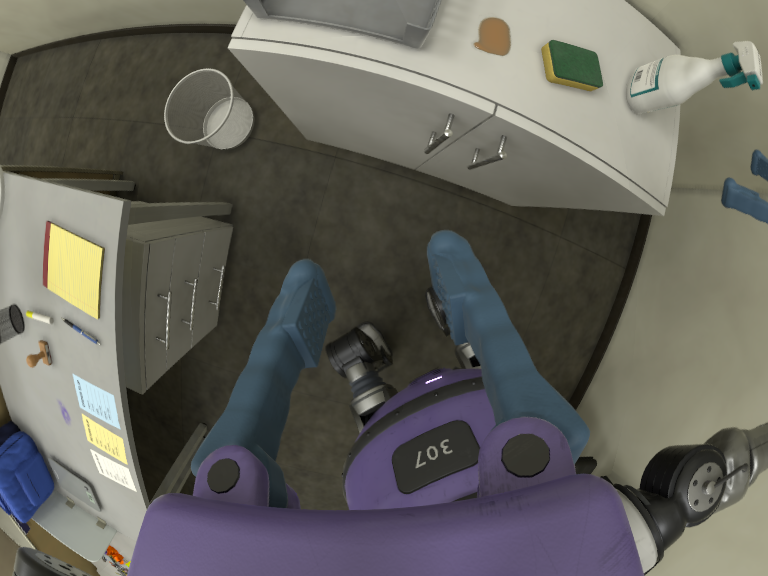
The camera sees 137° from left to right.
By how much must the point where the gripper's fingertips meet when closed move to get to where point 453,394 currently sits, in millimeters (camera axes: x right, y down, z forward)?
(105, 162, 314)

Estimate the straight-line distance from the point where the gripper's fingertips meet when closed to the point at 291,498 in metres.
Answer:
0.09

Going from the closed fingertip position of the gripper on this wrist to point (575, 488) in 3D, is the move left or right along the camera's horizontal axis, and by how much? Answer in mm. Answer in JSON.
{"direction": "right", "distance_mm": 29}

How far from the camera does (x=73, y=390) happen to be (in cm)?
50.2

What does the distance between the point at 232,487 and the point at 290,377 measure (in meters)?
0.05

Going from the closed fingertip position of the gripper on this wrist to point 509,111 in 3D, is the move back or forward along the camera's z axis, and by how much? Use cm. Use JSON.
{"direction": "forward", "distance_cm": 25.1}

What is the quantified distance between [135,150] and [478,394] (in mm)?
1576

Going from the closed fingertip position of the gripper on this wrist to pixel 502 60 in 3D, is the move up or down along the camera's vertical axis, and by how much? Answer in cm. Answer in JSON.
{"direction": "up", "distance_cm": 32.6}

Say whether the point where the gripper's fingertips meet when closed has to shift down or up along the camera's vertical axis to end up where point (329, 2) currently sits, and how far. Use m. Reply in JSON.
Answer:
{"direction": "up", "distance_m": 0.400}

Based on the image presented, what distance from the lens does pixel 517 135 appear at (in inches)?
16.91

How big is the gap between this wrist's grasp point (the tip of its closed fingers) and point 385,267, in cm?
111.0

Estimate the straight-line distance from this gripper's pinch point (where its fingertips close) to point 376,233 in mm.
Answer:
1092

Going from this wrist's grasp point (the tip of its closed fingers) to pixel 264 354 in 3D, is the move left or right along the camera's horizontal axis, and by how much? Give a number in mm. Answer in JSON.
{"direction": "left", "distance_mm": 36}

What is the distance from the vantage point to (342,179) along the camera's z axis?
1.15 metres

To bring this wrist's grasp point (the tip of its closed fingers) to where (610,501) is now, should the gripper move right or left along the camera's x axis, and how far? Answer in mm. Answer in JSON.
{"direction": "right", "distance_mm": 33}

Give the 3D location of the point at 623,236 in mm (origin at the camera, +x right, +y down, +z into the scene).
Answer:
(1188, -256, 1276)

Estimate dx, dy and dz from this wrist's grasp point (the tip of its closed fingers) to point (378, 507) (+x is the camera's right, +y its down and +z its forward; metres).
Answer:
(-0.005, 0.293, 0.220)

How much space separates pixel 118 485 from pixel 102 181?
1.06m

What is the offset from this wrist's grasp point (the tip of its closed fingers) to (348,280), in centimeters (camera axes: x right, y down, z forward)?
(-13.6, -2.4, 111.1)

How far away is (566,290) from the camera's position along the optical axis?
1.32m
